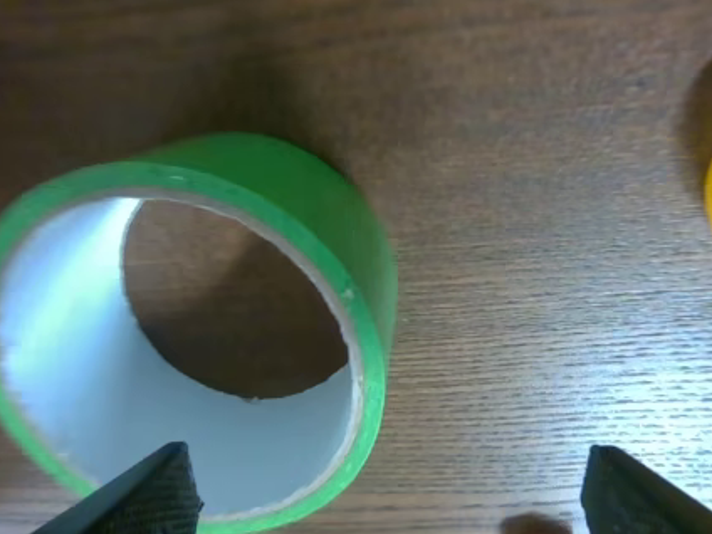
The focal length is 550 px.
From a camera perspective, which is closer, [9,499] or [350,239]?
[350,239]

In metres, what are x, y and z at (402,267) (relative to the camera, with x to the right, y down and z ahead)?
(0.014, 0.000, 0.156)

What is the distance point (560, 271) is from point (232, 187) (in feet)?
0.312

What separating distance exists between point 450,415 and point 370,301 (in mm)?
76

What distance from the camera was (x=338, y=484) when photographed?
122mm

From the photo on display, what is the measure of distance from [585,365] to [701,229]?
50 mm

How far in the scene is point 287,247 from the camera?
0.102m

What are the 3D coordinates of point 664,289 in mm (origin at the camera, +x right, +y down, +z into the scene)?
(88, 6, 148)

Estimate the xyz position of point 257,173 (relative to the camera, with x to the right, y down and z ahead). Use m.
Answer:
(-0.020, -0.019, 0.113)

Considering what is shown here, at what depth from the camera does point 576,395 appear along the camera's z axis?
0.535 feet

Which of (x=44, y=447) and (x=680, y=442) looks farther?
(x=680, y=442)

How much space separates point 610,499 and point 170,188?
0.298ft

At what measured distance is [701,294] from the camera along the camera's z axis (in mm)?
147

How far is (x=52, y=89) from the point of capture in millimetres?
151

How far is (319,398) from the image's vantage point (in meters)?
0.164

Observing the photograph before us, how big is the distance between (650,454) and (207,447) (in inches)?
5.37

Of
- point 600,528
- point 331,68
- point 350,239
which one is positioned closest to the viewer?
point 600,528

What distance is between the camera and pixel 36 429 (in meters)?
0.126

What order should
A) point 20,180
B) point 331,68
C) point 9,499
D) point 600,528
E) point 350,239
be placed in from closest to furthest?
point 600,528 < point 350,239 < point 331,68 < point 20,180 < point 9,499

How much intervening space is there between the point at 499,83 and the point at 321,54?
1.79 inches

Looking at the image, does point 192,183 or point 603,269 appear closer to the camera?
point 192,183

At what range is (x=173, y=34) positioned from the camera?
142 millimetres

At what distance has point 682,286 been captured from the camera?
0.483ft
